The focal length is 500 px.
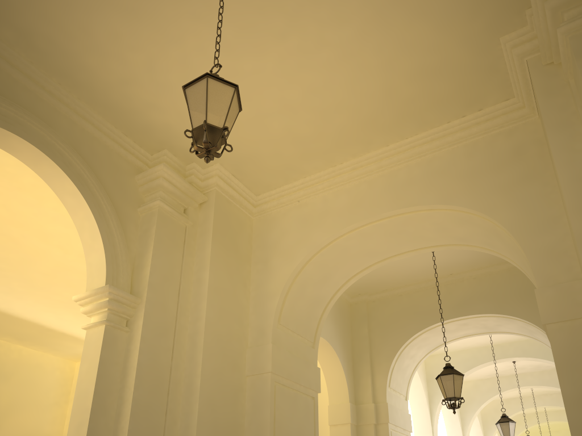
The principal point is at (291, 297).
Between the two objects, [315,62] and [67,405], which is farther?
[67,405]

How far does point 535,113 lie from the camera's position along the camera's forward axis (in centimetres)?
631

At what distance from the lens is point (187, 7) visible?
5.29 meters

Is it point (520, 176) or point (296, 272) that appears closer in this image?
point (520, 176)

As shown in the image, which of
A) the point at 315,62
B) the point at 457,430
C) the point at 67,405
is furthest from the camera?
the point at 457,430

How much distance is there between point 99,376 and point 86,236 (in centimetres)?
187

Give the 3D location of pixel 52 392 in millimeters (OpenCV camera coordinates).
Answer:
(-7796, 3118, 16274)

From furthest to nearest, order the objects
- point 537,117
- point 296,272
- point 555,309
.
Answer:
1. point 296,272
2. point 537,117
3. point 555,309

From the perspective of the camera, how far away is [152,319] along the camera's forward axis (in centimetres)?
643

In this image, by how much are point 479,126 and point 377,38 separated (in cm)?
194

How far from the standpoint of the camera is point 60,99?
20.6 feet

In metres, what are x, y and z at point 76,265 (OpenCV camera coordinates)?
(-4.66, -0.68, 10.82)

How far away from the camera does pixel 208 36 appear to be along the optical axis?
221 inches

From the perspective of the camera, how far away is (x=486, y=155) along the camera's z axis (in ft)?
21.5

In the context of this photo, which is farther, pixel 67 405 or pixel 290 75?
pixel 67 405

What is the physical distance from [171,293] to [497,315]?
6860 mm

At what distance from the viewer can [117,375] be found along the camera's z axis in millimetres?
6077

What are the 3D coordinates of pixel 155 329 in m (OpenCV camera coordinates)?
(-1.75, 0.42, 6.43)

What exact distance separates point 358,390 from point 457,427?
9021mm

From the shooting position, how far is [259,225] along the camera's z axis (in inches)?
329

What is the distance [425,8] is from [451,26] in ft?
1.33

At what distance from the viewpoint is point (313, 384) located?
318 inches

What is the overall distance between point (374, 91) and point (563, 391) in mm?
4159
